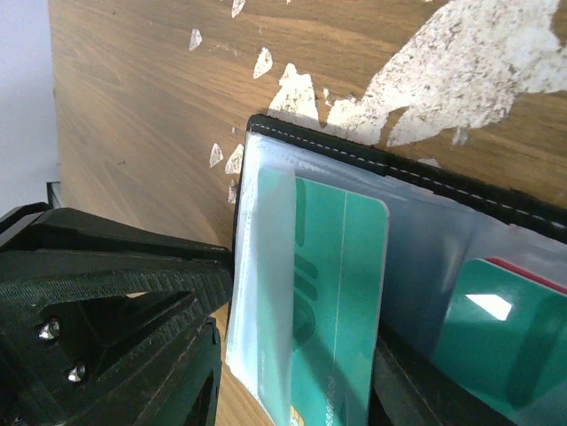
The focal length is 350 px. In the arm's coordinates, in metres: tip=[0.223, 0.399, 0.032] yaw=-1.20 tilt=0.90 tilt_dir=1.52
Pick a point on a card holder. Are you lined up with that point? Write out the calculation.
Card holder: pixel (452, 219)
Where the gripper would land if lowered vertically: (301, 327)
Gap right in the image ~ 0.037 m
Gap up in the image ~ 0.034 m
Image right, in the arm's axes = (cos(yaw), sin(yaw)) = (cos(-1.20), sin(-1.20)) = (0.362, -0.932)
Image up, in the arm's axes = (-sin(yaw), cos(yaw)) = (0.932, 0.362)
Move = gap right * image right + gap up * image up = 0.037 * (0.362, -0.932) + 0.034 * (0.932, 0.362) = (0.045, -0.022) m
Target = tip + move = (0.223, 0.399) + (0.045, -0.022) = (0.268, 0.377) m
Distance to move = sqrt(0.045**2 + (-0.022)**2) = 0.050 m
Lined up (within 0.02 m)? 0.050 >= 0.02, so no
